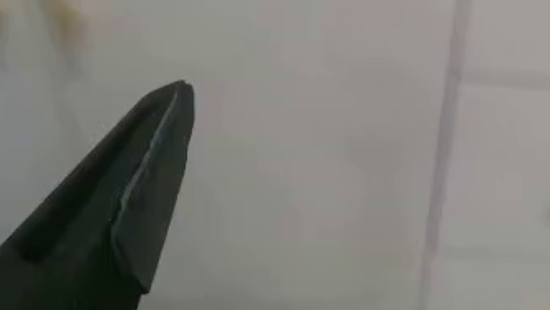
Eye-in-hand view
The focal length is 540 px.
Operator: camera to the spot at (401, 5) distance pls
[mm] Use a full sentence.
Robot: The spot at (401, 5) sits 461mm from the camera.
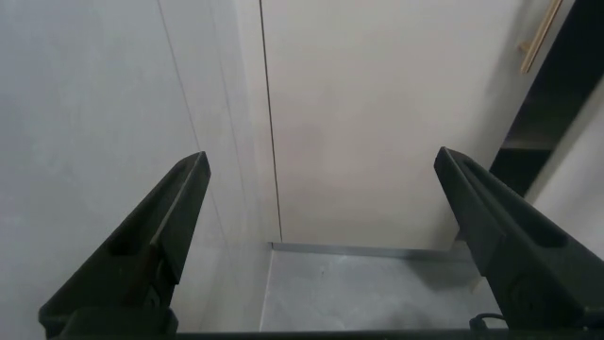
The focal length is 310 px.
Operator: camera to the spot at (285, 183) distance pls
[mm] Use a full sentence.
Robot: The spot at (285, 183) sits 608mm from the camera.
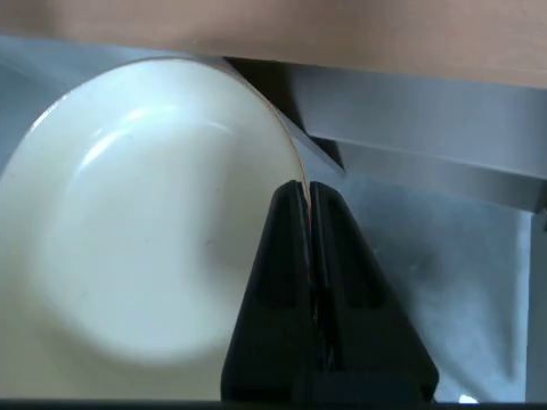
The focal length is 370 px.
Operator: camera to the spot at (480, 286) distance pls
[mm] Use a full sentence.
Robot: The spot at (480, 286) sits 813mm from the camera.
